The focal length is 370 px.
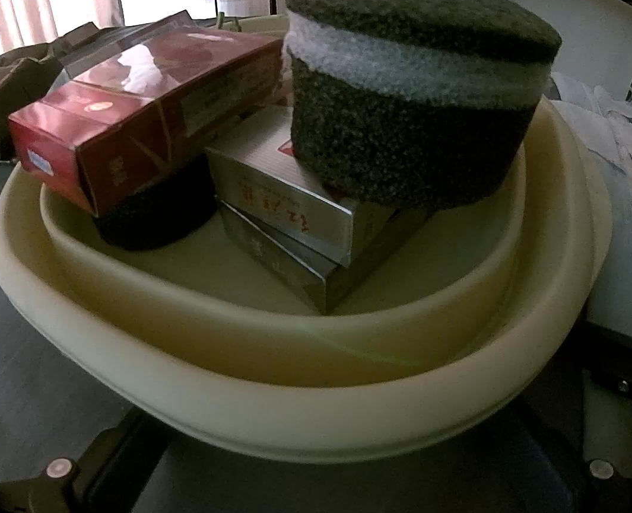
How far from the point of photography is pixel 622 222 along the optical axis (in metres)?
0.183

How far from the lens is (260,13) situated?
144.0 cm

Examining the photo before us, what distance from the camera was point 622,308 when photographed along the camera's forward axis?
0.478ft

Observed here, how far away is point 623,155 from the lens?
0.228 m

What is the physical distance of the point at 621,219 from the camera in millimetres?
185

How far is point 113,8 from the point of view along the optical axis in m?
1.306
